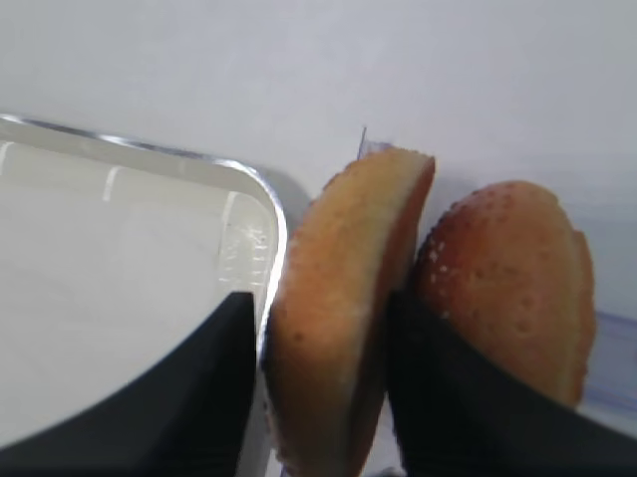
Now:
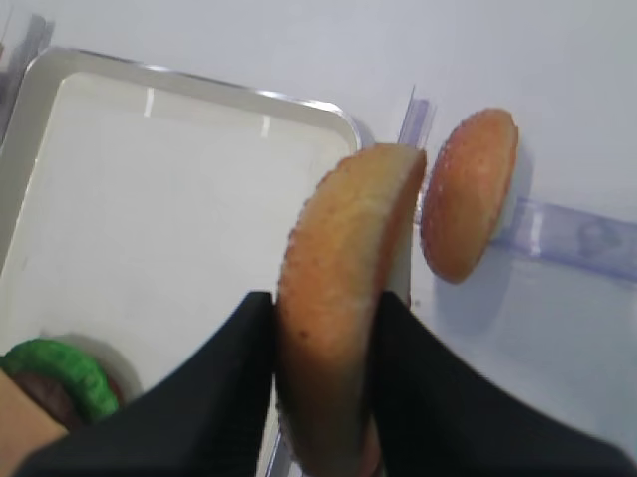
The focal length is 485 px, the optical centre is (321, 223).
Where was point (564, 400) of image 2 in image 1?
out of view
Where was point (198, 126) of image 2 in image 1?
[53, 194]
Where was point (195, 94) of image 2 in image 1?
[44, 145]
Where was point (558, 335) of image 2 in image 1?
out of view
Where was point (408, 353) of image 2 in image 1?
on the gripper
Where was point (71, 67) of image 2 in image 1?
out of view
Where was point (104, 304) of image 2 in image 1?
out of view
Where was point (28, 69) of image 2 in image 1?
out of view
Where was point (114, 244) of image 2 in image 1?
out of view
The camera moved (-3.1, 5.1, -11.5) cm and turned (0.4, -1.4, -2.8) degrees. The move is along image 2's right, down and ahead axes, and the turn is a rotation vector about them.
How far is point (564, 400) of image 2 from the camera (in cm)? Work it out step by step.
In image 1: out of view, so can't triangulate
Depth ≈ 28.7 cm
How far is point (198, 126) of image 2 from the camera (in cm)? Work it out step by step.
In image 1: (53, 194)
Lens distortion: small
Without the rotation = (53, 194) rotated by (-0.4, 1.4, 2.8) degrees = (70, 185)
Disparity in x = 70 - 198 = -128 px
Pixels from centre = 70 - 321 = -251 px
Depth = (focal length · move right - pixels from centre · move ahead) / disparity = (485 · (-3.1) - (-251) · (-11.5)) / (-128) = (-1503.5 - 2886.5) / (-128) = -4390 / (-128) = 34.3 cm
